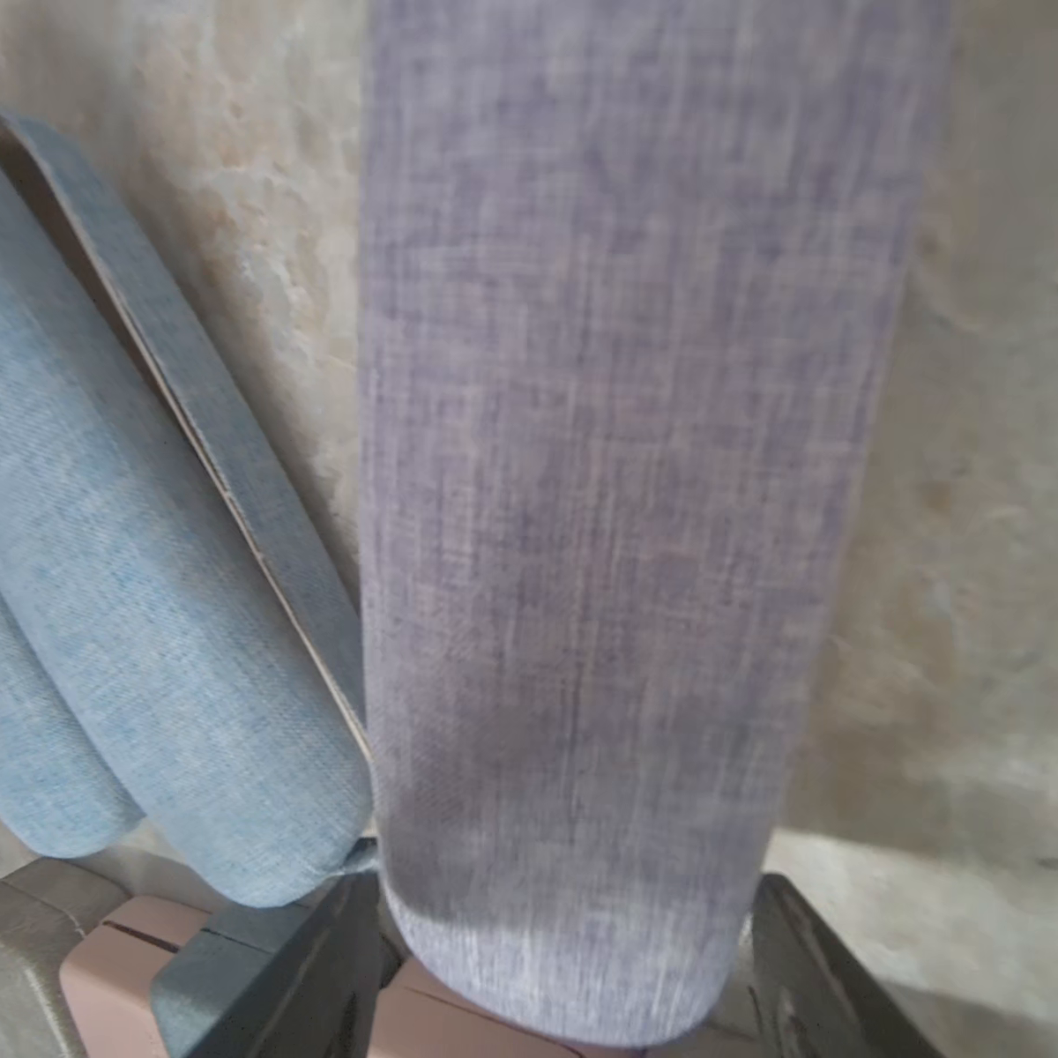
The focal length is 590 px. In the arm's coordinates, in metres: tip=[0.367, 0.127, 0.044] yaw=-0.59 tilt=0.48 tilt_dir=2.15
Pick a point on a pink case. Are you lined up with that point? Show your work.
Pink case: at (116, 960)
Where the gripper would land: (623, 788)
Gap right in the picture ≈ -0.165 m
Gap up in the picture ≈ -0.099 m
Picture right, in the arm's axes = (cos(yaw), sin(yaw)) = (cos(-0.59), sin(-0.59)) = (0.831, -0.556)
Picture up, in the arm's axes = (-sin(yaw), cos(yaw)) = (0.556, 0.831)
Move = gap right * picture right + gap up * picture up = -0.165 * (0.831, -0.556) + (-0.099) * (0.556, 0.831) = (-0.192, 0.009) m
New position = tip + move = (0.367, 0.127) + (-0.192, 0.009) = (0.175, 0.136) m
Length of the move = sqrt((-0.192)^2 + 0.009^2) = 0.192 m
Lined up (within 0.02 m)? 0.192 >= 0.02, so no
